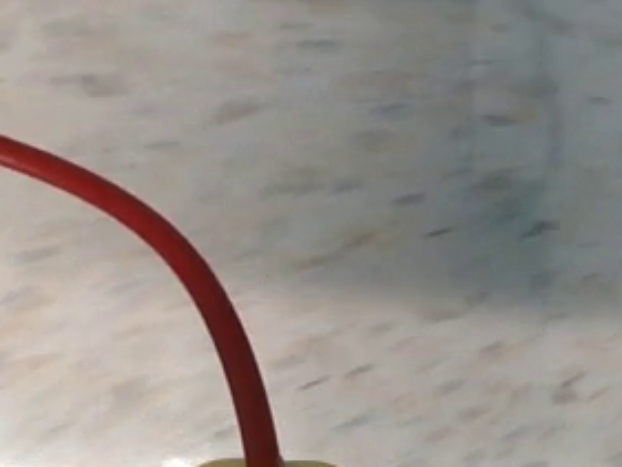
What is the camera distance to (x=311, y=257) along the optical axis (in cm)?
12.5

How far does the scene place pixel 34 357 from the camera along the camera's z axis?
5.15 inches

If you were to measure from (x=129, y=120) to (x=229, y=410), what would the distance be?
1.79 inches

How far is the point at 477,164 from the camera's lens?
0.120 m

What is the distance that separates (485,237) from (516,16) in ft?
0.100

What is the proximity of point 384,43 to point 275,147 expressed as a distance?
0.068 feet

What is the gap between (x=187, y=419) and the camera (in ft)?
0.431

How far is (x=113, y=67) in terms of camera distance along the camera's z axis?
12.0 centimetres

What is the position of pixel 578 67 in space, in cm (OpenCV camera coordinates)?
(3.6, -2.2, 11.6)

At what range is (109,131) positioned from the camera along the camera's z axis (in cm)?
12.2

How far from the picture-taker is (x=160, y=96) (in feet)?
0.396

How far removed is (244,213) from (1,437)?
5.3cm

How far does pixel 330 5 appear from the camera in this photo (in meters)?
0.116

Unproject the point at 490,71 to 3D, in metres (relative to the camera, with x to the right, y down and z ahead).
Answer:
(0.024, -0.022, 0.117)

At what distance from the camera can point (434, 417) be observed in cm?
12.9

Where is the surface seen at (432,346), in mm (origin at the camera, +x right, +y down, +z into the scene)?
(17, 16, 126)

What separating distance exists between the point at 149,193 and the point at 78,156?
12 millimetres
